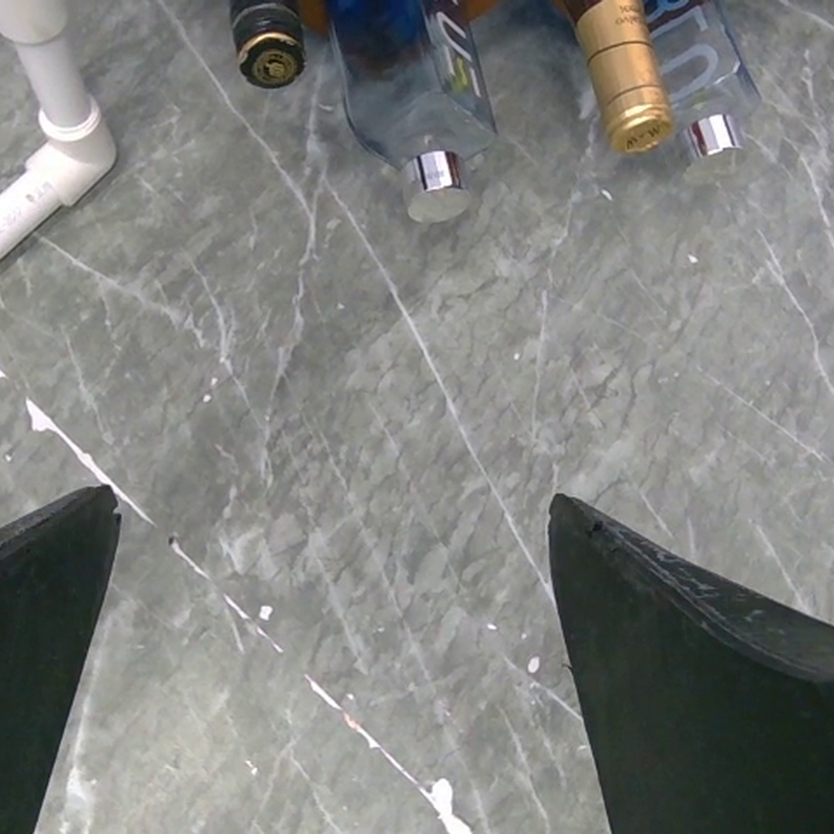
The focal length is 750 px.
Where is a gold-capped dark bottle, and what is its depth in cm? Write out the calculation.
Pixel: (268, 44)
Endpoints: (235, 45), (302, 40)
Span in the image = √((302 − 235)² + (45 − 40)²) = 67 px
True span ≈ 2.8 cm
Depth = focal length × true span / span in the image = 750 × 2.8 / 67 = 31.3 cm
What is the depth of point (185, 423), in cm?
41.7
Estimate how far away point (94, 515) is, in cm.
13.7
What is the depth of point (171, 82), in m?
0.479
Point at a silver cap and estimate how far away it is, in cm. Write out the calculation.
Pixel: (436, 195)
Endpoints: (423, 155), (445, 220)
Span in the image = √((445 − 423)² + (220 − 155)²) = 69 px
True span ≈ 3.5 cm
Depth = focal length × true span / span in the image = 750 × 3.5 / 69 = 38.0 cm
